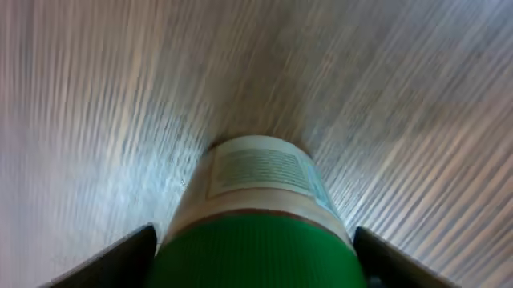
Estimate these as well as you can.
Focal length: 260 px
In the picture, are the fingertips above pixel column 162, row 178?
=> No.
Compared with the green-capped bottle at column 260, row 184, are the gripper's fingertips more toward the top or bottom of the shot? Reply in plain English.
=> The gripper's fingertips are closer to the bottom edge than the green-capped bottle at column 260, row 184.
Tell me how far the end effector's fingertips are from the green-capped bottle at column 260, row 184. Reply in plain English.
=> Straight-line range from the fingertips to the green-capped bottle at column 260, row 184: 24 millimeters.
